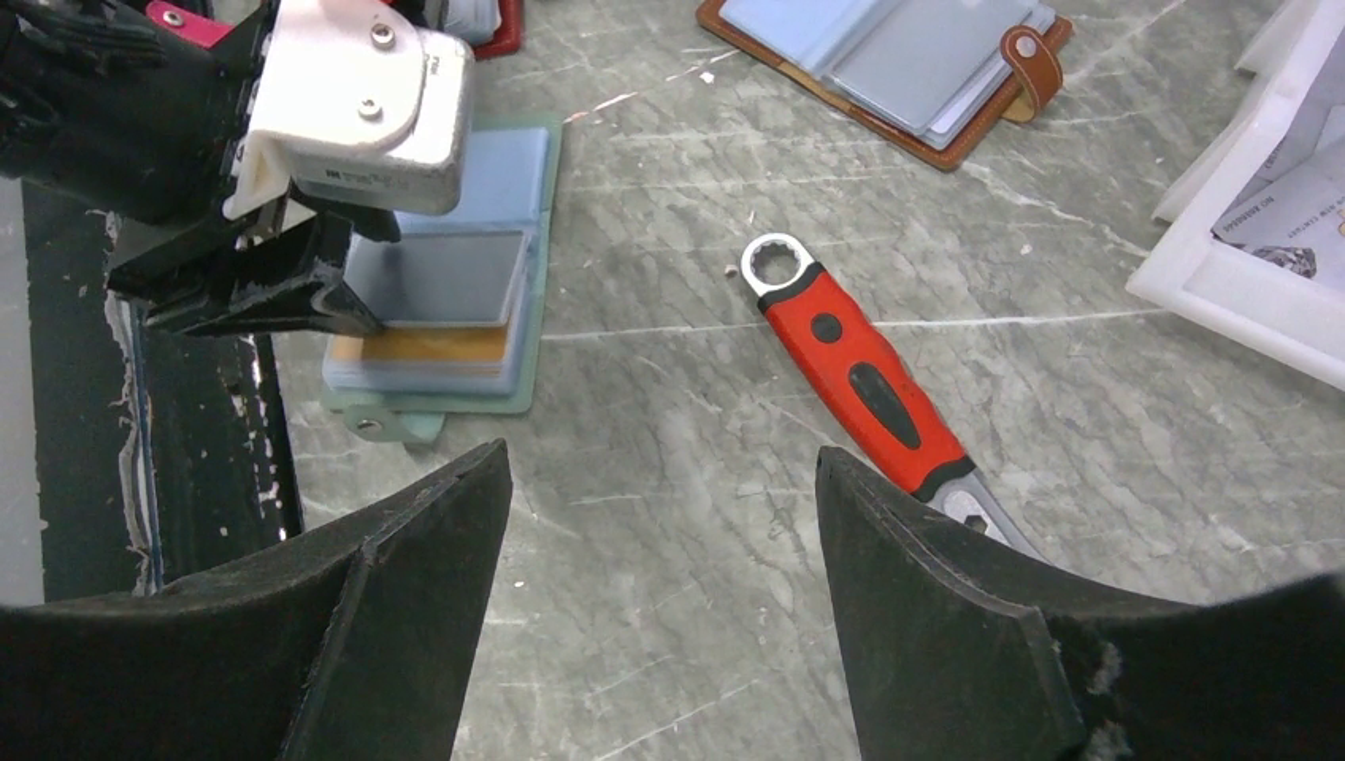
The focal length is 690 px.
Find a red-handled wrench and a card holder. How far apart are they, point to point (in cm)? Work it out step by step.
Red-handled wrench: at (847, 360), depth ≈ 28.3 cm
Card holder: at (1030, 48), depth ≈ 30.0 cm
Gap in the image plane ≈ 16.2 cm
Depth gap = 30.0 - 28.3 = 1.7 cm
Straight-line distance = √(gap in the image plane² + depth gap²) = √(16.2² + 1.7²) = 16.3 cm
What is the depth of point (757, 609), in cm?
27.3
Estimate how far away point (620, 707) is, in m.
0.269
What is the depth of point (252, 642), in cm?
6.2
